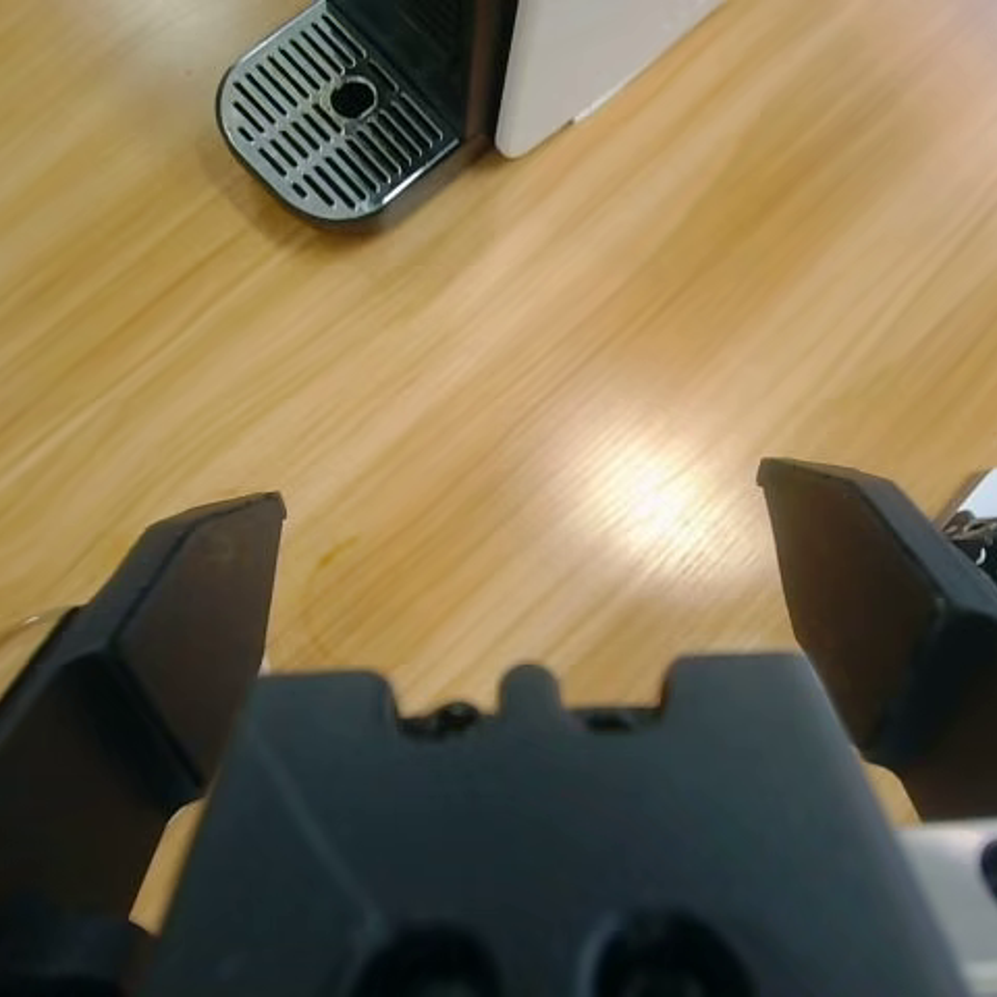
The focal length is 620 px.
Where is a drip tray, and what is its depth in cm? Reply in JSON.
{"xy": [325, 123], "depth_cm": 25.0}
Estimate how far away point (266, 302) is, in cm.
26.6
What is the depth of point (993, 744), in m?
0.070
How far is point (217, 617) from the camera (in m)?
0.095
